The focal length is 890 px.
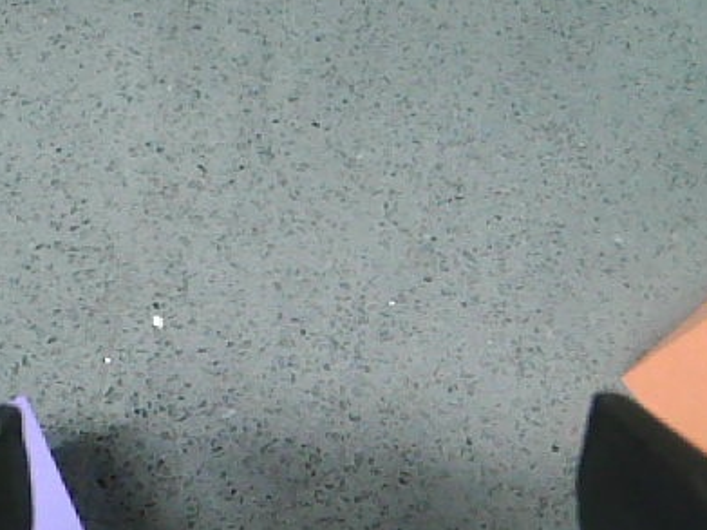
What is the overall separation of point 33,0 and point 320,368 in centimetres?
18.6

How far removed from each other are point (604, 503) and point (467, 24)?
31.4 cm

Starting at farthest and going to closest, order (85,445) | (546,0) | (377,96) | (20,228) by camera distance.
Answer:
(546,0)
(377,96)
(20,228)
(85,445)

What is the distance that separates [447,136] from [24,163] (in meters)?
0.16

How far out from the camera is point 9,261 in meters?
0.30

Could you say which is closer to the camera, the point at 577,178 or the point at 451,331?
the point at 451,331

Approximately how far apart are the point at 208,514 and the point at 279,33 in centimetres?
19.3

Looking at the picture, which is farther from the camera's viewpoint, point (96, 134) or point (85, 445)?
point (96, 134)

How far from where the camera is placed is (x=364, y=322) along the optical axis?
1.043 feet

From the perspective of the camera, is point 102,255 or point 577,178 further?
point 577,178

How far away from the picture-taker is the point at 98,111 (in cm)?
33.1

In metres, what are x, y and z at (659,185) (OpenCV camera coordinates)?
(0.124, -0.033, 0.370)

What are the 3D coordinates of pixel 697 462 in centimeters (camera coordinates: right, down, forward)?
(3.3, 1.9, 8.8)

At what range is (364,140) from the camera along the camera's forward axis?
350 millimetres

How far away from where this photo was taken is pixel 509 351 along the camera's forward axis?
0.33m

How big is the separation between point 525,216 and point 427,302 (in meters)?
0.06

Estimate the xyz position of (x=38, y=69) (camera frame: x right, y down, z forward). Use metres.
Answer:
(-0.120, -0.075, 0.333)

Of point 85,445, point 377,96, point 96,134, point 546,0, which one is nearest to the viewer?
point 85,445

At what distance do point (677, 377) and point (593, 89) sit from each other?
13.8cm

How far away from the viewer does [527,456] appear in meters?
0.31

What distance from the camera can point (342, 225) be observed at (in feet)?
1.09

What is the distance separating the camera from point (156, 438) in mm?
287

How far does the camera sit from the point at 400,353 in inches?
12.44
